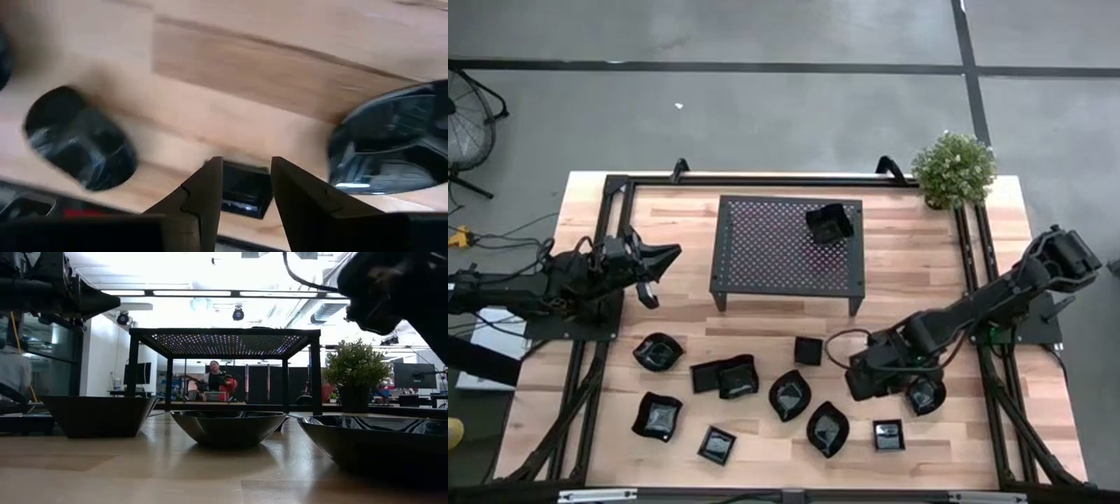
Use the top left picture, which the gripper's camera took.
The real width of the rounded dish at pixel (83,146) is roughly 85 mm.
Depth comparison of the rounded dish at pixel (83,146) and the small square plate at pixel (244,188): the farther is the small square plate.
